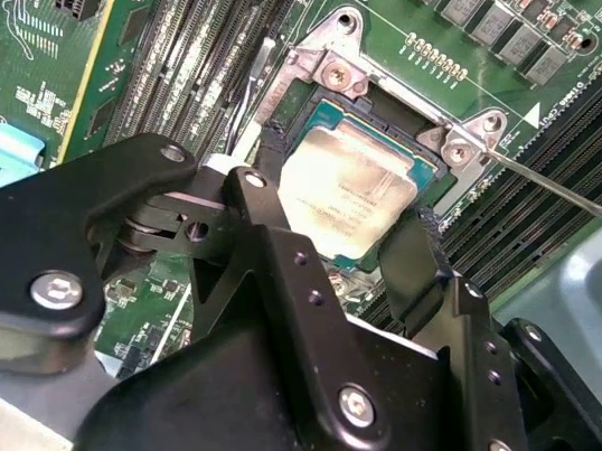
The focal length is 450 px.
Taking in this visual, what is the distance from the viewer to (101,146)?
147mm

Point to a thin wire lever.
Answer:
(567, 193)

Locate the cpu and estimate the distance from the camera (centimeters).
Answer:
(346,193), 14.9 centimeters

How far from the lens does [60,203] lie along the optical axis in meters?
0.075

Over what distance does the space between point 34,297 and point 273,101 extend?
0.320 ft

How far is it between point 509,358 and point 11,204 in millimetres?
98

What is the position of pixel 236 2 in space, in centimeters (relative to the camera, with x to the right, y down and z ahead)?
(-1.8, -6.2, 12.3)

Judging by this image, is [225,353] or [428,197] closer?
[225,353]

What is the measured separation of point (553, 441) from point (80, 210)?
0.340 ft

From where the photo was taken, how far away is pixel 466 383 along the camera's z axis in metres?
0.080

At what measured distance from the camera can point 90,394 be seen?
6.1 centimetres

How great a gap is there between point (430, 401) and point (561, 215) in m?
0.109

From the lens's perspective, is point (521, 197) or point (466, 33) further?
point (521, 197)

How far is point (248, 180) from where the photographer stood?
4.31 inches

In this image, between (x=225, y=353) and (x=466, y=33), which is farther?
(x=466, y=33)

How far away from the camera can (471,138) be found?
138mm

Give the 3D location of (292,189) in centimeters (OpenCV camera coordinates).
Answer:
(-0.3, -1.2, 14.9)

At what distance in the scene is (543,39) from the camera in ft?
0.401

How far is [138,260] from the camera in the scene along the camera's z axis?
101mm
